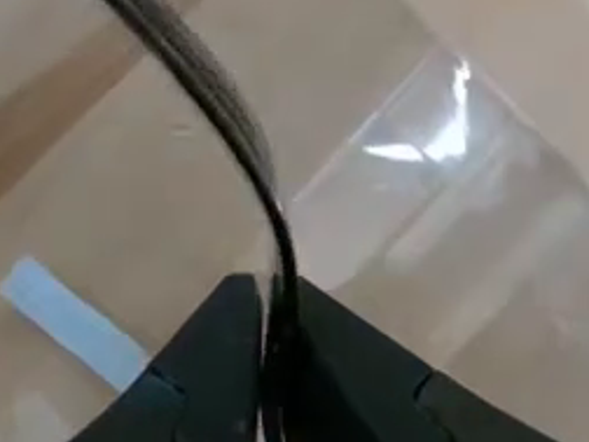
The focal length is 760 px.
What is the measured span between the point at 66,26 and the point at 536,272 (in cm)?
10.6

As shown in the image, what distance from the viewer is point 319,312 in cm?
9.3

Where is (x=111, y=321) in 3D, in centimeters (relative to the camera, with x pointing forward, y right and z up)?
(14.3, -3.5, -1.9)

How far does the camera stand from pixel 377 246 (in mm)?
155

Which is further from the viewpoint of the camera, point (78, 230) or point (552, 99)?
point (552, 99)

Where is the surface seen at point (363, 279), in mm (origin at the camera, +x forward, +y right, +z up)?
(154, 13, -11)

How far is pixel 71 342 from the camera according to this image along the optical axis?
0.142 m

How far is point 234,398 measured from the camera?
6.9 cm

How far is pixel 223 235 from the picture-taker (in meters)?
0.148

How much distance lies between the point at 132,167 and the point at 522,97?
0.267 feet

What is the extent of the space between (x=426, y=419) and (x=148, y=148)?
92 mm

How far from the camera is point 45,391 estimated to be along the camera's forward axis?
142 millimetres

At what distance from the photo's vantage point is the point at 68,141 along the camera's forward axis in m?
0.142

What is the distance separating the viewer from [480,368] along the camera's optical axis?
0.159 meters

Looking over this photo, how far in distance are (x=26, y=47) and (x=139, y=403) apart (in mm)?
97

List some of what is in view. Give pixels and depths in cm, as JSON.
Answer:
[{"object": "teal-handled fork", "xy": [183, 57], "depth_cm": 14.6}]
